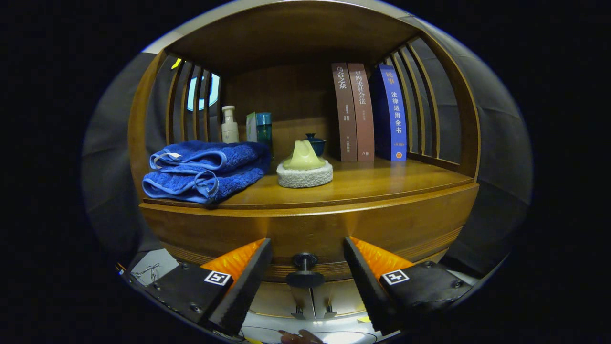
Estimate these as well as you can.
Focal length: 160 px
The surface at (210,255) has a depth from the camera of 137mm.
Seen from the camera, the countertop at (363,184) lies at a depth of 177mm.
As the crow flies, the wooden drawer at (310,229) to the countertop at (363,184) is 90mm.
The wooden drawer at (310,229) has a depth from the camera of 128mm.
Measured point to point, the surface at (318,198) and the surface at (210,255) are 154mm apart.
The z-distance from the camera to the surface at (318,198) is 150mm.
